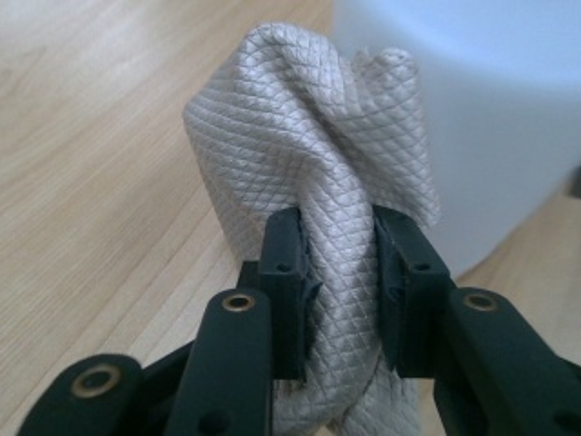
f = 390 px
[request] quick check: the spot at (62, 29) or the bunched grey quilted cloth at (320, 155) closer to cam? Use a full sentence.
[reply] The spot at (62, 29) and the bunched grey quilted cloth at (320, 155) differ in depth, and the closer of them is the bunched grey quilted cloth at (320, 155).
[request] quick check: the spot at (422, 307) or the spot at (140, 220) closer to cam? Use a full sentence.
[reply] The spot at (422, 307) and the spot at (140, 220) differ in depth, and the closer of them is the spot at (422, 307).
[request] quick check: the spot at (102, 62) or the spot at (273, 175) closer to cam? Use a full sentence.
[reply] The spot at (102, 62) and the spot at (273, 175) differ in depth, and the closer of them is the spot at (273, 175).
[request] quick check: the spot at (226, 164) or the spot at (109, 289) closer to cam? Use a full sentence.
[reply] The spot at (226, 164) and the spot at (109, 289) differ in depth, and the closer of them is the spot at (226, 164).
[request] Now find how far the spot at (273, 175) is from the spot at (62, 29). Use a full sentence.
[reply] The direct distance between the spot at (62, 29) and the spot at (273, 175) works out to 24.5 cm.
